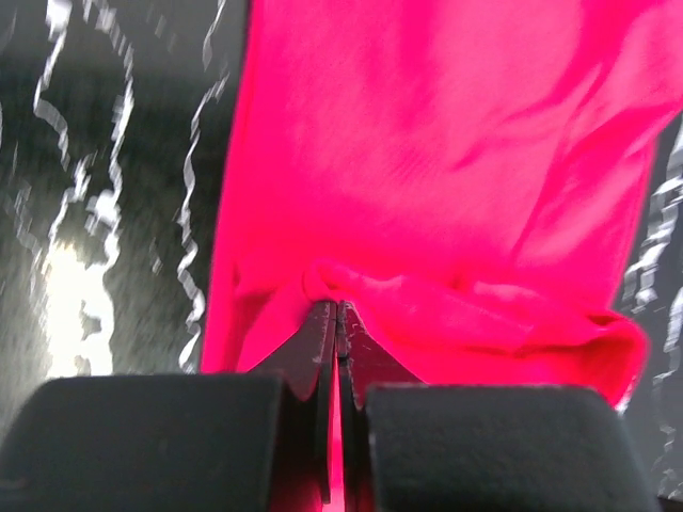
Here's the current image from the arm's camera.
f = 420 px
Is point column 70, row 173 set back farther from the camera than the red cloth at pixel column 427, row 309? Write 1 for yes and 0 for no. 0
how much further is point column 561, row 82 than point column 303, row 60 from the cam
(in millimetres) Number only. 38
Pick the farther one: point column 603, row 369 or point column 231, row 28. point column 603, row 369
